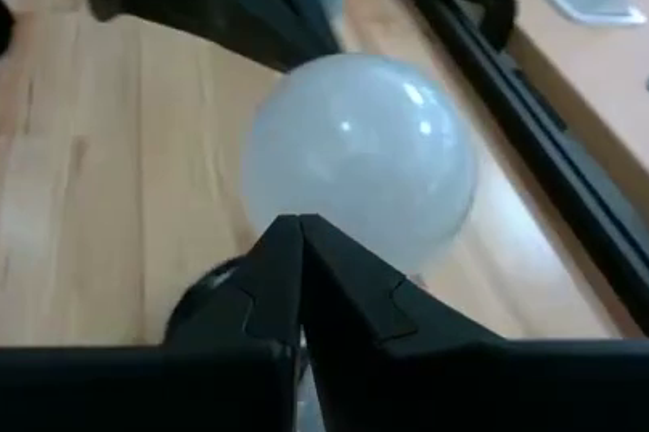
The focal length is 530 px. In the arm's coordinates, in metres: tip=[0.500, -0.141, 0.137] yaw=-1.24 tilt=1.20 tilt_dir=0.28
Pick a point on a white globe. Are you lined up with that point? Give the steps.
White globe: pixel (359, 158)
Going straight down, the gripper lands: below the image
Gap right in the image ≈ 0.011 m
Gap up in the image ≈ 0.019 m
Image right, in the arm's axes = (cos(yaw), sin(yaw)) = (cos(-1.24), sin(-1.24)) = (0.325, -0.946)
Image up, in the arm's axes = (-sin(yaw), cos(yaw)) = (0.946, 0.325)
Move = gap right × image right + gap up × image up = 0.011 × (0.325, -0.946) + 0.019 × (0.946, 0.325) = (0.022, -0.004) m
Goal = tip + move = (0.500, -0.141) + (0.022, -0.004) = (0.522, -0.145) m
Length of the move = √(0.022² + (-0.004)²) = 0.022 m
Lined up (within 0.02 m)? 0.022 ≥ 0.02, so no
